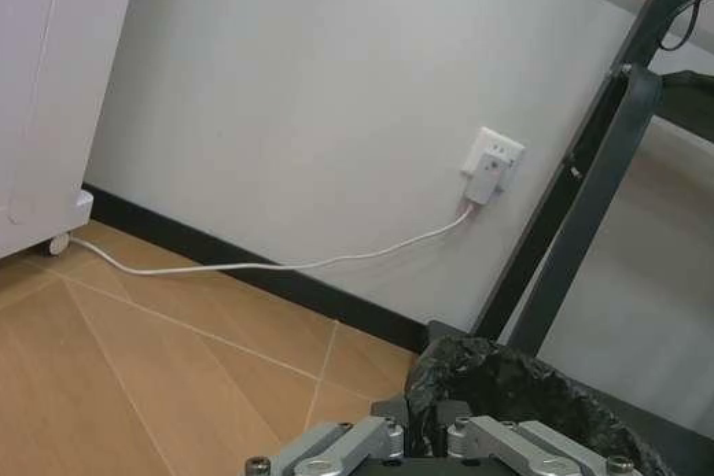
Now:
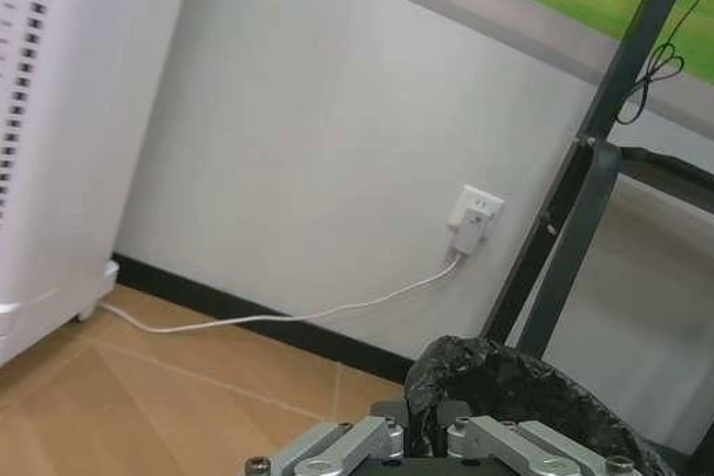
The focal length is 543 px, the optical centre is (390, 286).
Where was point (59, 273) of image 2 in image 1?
[8, 189]
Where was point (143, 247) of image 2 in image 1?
[125, 183]
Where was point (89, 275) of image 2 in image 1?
[54, 201]
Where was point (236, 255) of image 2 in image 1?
[228, 198]
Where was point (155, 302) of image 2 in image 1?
[140, 245]
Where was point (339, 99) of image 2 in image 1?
[344, 24]
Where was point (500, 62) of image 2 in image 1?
out of view
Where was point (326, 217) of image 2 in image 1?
[326, 158]
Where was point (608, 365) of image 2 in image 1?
[634, 338]
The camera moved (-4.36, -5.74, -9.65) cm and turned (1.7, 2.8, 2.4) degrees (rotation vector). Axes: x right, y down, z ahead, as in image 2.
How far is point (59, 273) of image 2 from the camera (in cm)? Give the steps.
In image 1: (8, 189)
Lens distortion: small
Corrected for the turn = (8, 189) rotated by (-1.7, -2.8, -2.4) degrees = (-35, 219)
Disparity in x = -35 - 59 = -94 px
Pixels from centre = -35 - 390 = -425 px
Depth = (focal length · move right - pixels from centre · move ahead) / disparity = (543 · (-4.36) - (-425) · (-9.65)) / (-94) = (-2367.48 - 4101.25) / (-94) = -6468.73 / (-94) = 68.8 cm
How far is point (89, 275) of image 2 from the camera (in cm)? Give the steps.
In image 1: (54, 201)
Lens distortion: small
Corrected for the turn = (54, 201) rotated by (-1.7, -2.8, -2.4) degrees = (14, 230)
Disparity in x = 14 - 89 = -75 px
Pixels from centre = 14 - 390 = -376 px
Depth = (focal length · move right - pixels from centre · move ahead) / disparity = (543 · (-4.36) - (-376) · (-9.65)) / (-75) = (-2367.48 - 3628.4) / (-75) = -5995.88 / (-75) = 79.9 cm
